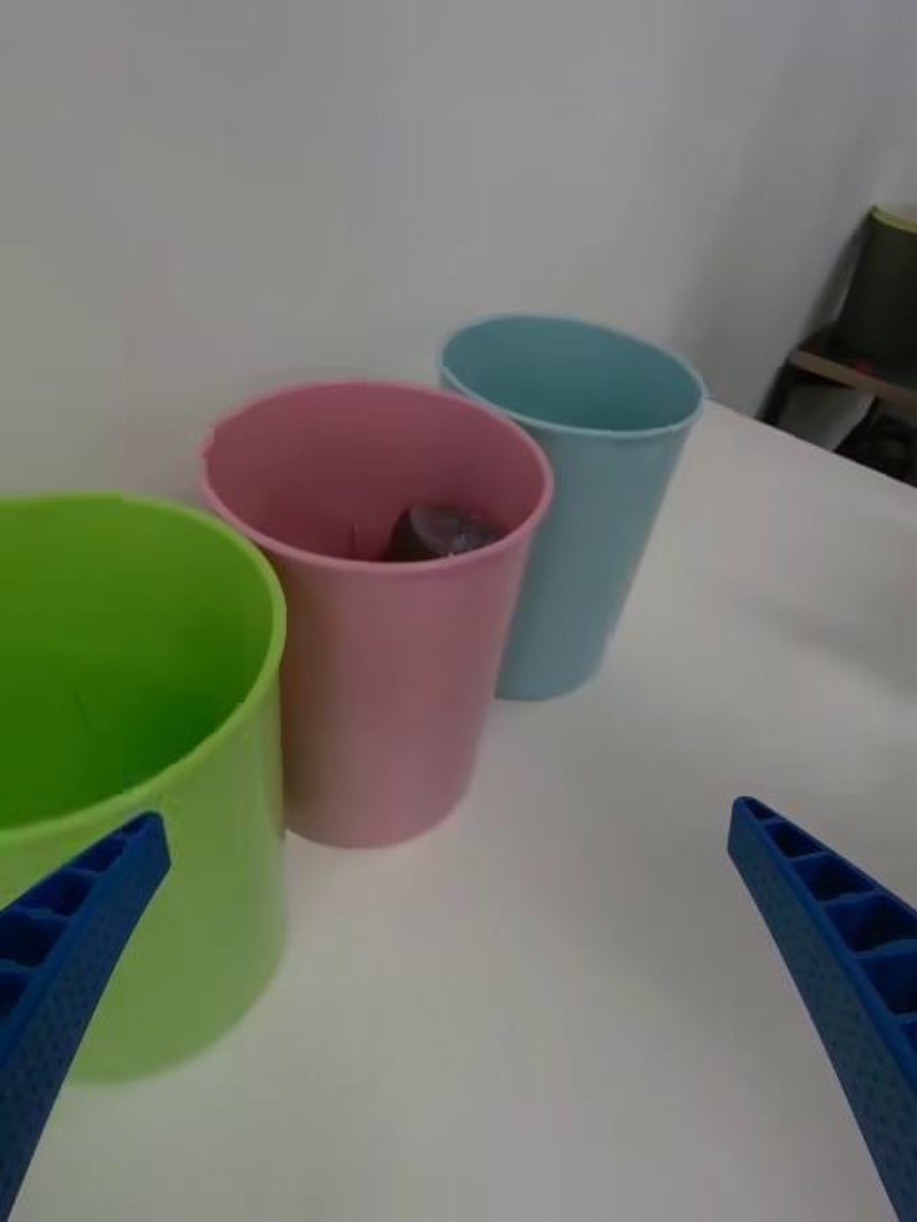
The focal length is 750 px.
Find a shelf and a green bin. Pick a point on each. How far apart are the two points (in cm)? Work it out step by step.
Shelf: at (862, 365), depth ≈ 143.4 cm
Green bin: at (134, 764), depth ≈ 39.7 cm
Difference across the image ≈ 110.6 cm
Depth difference = 143.4 - 39.7 = 103.7 cm
Distance = sqrt(difference across the image^2 + depth difference^2) = sqrt(110.6^2 + 103.7^2) = 151.6 cm
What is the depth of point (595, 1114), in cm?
35.2
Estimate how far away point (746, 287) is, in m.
1.069
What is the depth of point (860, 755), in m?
0.538
